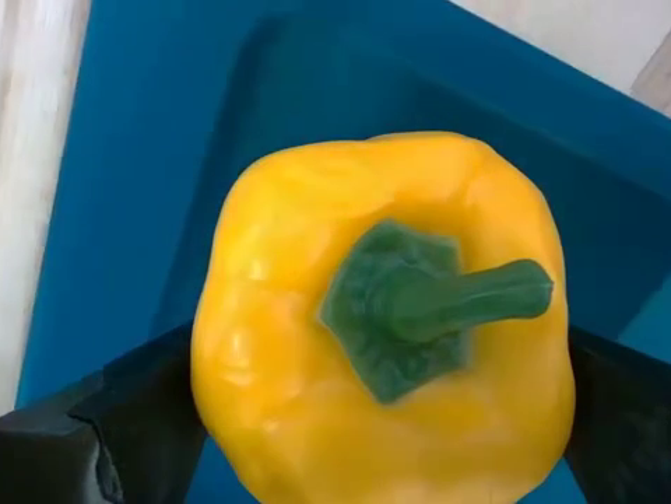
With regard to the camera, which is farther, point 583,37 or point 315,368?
point 583,37

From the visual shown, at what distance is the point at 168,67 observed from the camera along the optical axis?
14.2cm

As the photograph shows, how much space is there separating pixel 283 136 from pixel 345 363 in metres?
0.097

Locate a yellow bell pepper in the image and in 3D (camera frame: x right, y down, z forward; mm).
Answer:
(383, 308), at (7, 9, 70)

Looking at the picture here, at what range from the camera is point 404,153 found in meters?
0.080

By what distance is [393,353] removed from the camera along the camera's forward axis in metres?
0.072

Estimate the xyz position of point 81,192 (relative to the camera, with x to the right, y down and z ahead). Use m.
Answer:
(-0.090, -0.021, 0.158)

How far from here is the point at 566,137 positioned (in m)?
0.144

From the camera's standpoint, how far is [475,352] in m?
0.077

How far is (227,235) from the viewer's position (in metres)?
0.077

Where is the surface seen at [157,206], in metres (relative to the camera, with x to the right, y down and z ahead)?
(-0.063, -0.016, 0.160)

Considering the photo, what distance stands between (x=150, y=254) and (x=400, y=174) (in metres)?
0.120

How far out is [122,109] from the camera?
0.483 feet

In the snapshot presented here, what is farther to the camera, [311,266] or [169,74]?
[169,74]

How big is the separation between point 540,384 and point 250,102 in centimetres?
11.7

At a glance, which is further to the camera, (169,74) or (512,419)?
(169,74)

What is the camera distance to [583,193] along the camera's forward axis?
152 mm

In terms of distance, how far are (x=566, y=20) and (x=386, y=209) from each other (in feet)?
0.340
